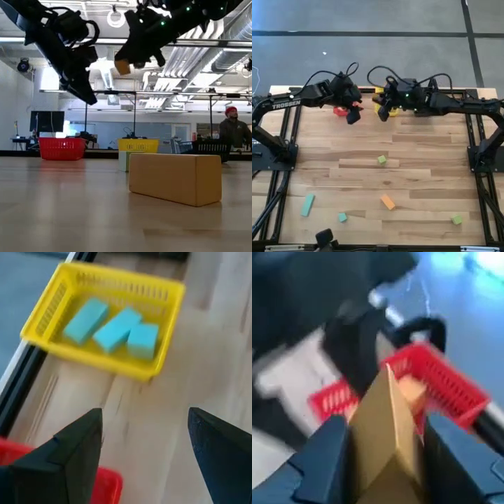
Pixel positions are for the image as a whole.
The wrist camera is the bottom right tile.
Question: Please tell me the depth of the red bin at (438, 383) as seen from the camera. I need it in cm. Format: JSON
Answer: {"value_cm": 42.1}

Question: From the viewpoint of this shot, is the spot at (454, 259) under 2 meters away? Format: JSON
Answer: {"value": false}

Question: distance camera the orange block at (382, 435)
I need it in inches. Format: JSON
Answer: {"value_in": 3.5}

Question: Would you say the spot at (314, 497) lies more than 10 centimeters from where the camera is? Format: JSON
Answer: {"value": false}

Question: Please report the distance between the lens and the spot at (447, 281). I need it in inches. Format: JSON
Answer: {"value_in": 90.6}

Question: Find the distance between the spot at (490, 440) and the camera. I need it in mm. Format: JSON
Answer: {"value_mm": 402}

